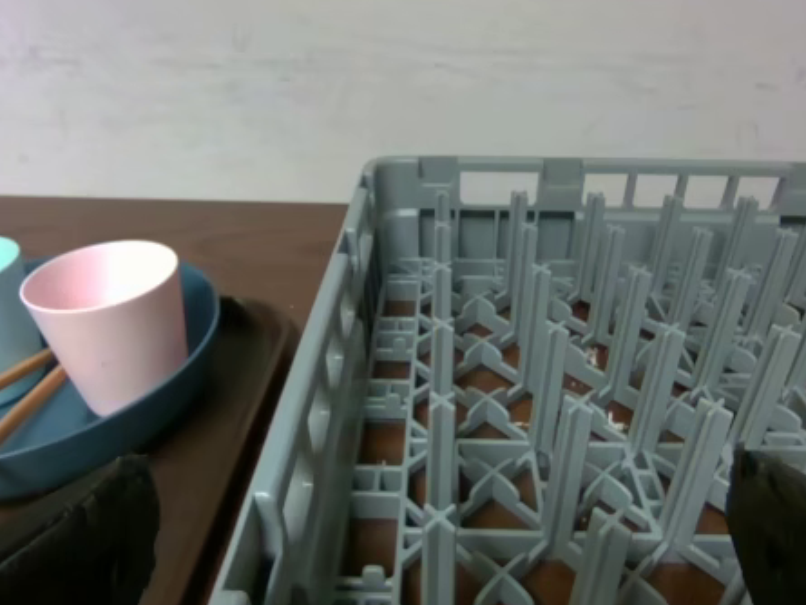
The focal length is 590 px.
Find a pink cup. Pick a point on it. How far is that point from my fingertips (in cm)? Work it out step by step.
Where the fingertips would meet: pixel (427, 505), depth ≈ 9.5 cm
Pink cup: pixel (111, 357), depth ≈ 29.7 cm
Forward = object depth - fingertip depth = 29.7 - 9.5 = 20.2 cm
Right of the fingertips ≈ -16.1 cm
Down from the fingertips ≈ 0.0 cm
Straight-line distance = sqrt(forward^2 + right^2 + down^2) = sqrt(20.2^2 + (-16.1)^2 + 0.0^2) = 25.8 cm
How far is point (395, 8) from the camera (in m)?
0.517
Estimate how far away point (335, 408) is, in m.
0.268
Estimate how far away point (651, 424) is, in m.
0.298
